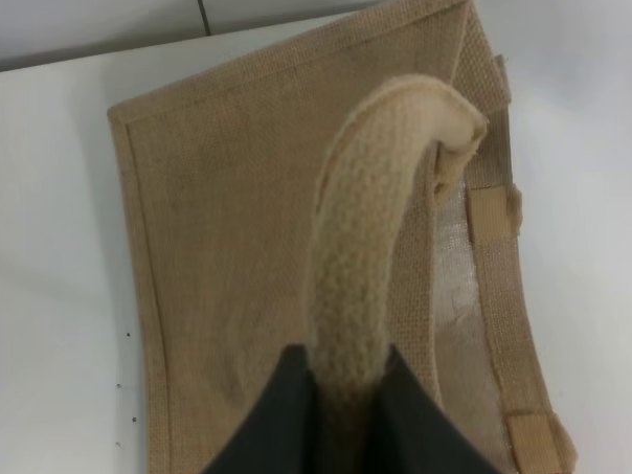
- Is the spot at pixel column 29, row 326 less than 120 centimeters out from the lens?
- Yes.
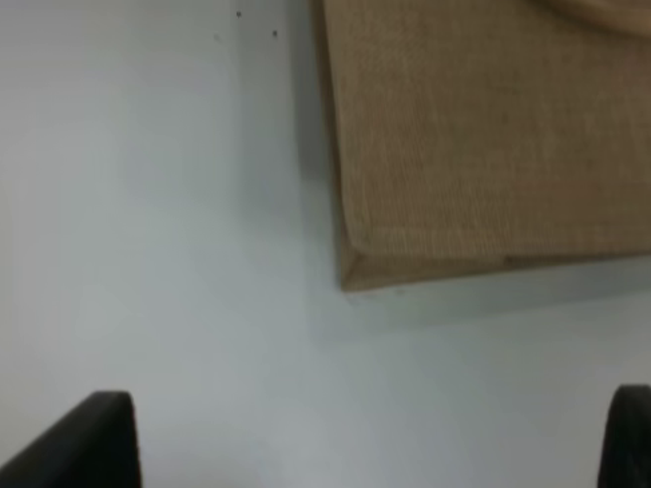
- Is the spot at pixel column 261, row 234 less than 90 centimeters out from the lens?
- Yes.
